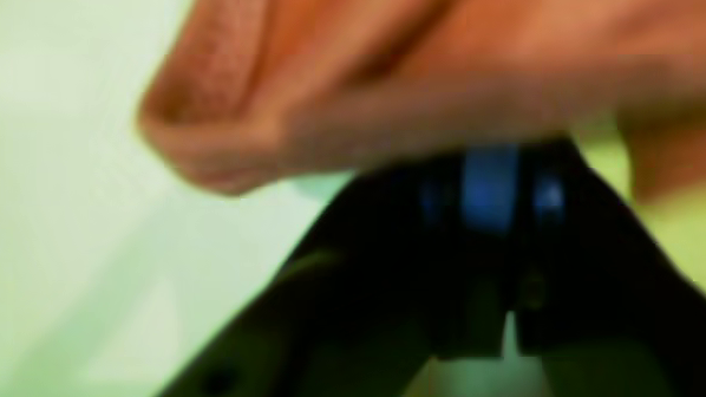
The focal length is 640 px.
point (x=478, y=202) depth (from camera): 9.6 centimeters
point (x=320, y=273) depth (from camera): 8.2 centimeters
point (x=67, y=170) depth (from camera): 13.1 centimeters
